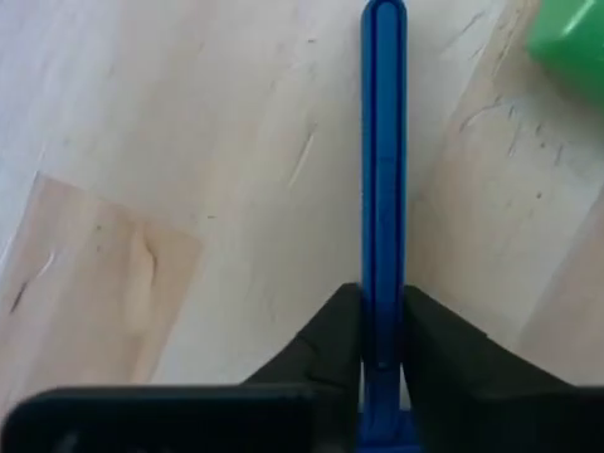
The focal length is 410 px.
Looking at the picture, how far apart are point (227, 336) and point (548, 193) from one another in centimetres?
9.3

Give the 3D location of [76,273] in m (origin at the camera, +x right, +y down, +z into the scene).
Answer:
(-0.057, 0.012, 0.108)

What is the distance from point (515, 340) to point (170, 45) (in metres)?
0.118

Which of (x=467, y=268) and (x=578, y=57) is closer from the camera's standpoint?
(x=578, y=57)

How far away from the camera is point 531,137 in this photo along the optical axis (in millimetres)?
99

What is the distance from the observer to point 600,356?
110 millimetres

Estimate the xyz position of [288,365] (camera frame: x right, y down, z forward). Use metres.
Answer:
(-0.002, 0.022, 0.064)

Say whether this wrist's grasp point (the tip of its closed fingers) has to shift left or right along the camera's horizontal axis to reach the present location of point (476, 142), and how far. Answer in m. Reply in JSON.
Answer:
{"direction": "right", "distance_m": 0.023}

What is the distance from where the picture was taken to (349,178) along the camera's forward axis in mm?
102

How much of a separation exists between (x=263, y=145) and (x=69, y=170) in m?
0.047

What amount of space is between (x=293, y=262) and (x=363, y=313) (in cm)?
2.3

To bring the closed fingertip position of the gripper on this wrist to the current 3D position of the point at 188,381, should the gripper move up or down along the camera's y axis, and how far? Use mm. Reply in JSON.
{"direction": "down", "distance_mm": 22}

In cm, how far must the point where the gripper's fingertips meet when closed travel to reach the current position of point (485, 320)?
3.1

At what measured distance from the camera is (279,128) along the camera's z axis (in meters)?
0.100

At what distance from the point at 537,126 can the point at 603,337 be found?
0.065m

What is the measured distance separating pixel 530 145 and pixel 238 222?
7.7cm

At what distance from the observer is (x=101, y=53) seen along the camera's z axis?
98 mm

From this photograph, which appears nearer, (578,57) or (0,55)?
(578,57)

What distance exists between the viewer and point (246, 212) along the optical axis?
0.104 m

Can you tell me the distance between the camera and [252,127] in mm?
100

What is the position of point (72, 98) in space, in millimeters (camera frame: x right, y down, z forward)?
(-53, -30, 100)

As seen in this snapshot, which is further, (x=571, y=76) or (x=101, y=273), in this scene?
(x=101, y=273)

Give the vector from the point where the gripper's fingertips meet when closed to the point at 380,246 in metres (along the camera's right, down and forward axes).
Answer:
(-0.002, -0.015, -0.012)

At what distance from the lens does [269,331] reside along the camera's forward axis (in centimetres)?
11.0

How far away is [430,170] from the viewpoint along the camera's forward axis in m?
0.101
